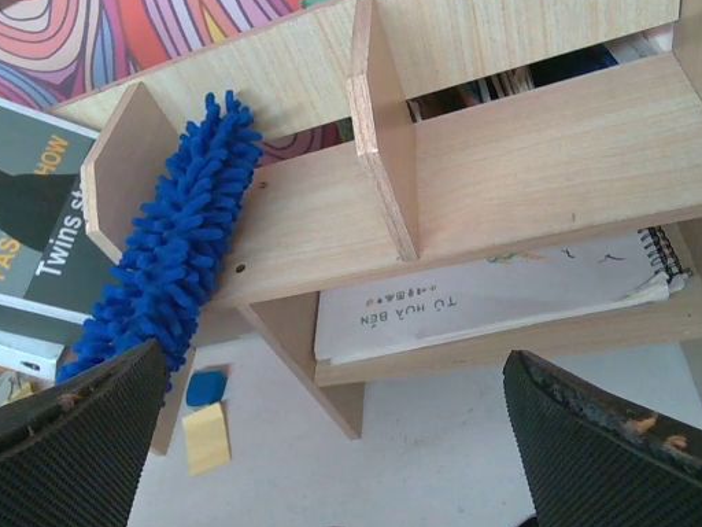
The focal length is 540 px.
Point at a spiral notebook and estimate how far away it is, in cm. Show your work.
Location: (403, 313)
Opposite edges: (317, 330), (678, 258)
Size in pixels = √((678 - 317)² + (330 - 258)²) = 368 px
True size ≈ 29.1 cm
Distance = focal length · true size / size in pixels = 540 · 29.1 / 368 = 42.7 cm
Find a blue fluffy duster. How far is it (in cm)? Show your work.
Location: (166, 272)
Opposite edges: (135, 231), (218, 272)
Size in pixels = √((218 - 135)² + (272 - 231)²) = 93 px
True size ≈ 6.0 cm
Distance = focal length · true size / size in pixels = 540 · 6.0 / 93 = 34.8 cm
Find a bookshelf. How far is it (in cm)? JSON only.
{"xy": [660, 139], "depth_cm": 32.6}
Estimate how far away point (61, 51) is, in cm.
66.3
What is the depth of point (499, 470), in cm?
49.1
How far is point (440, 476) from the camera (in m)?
0.51
